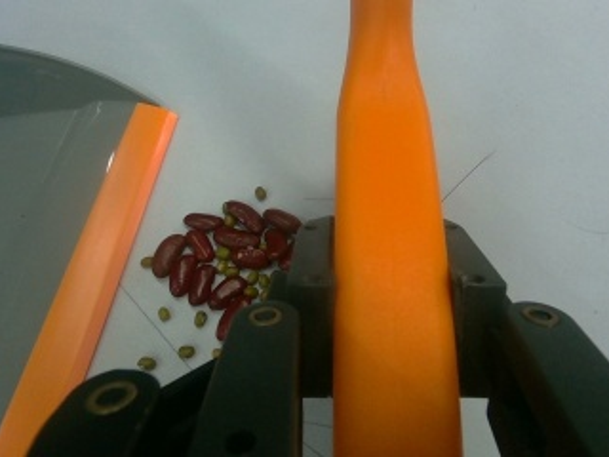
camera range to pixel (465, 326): 3.0 inches
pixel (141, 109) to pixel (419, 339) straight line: 6.0 inches
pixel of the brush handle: (391, 248)
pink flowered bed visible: nope
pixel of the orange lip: (88, 286)
